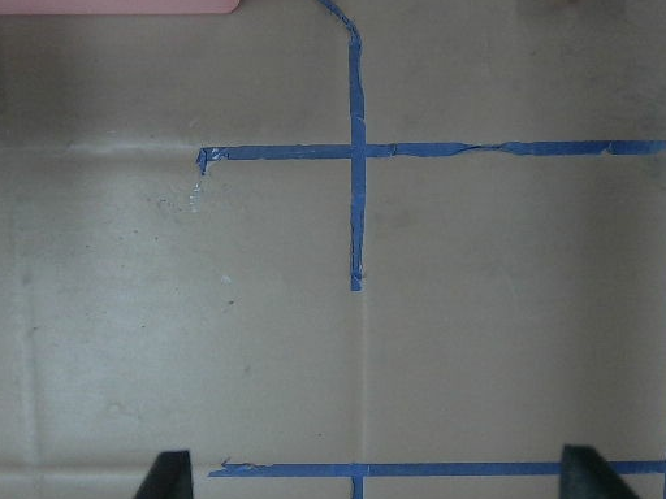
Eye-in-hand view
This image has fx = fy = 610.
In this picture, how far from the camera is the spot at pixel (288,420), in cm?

46 cm

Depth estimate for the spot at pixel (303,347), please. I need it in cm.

45 cm

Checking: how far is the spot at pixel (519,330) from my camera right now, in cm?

45 cm

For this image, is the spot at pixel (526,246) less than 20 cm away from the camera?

nope

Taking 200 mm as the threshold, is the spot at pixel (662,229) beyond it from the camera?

yep

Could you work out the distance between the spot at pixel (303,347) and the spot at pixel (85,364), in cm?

16 cm

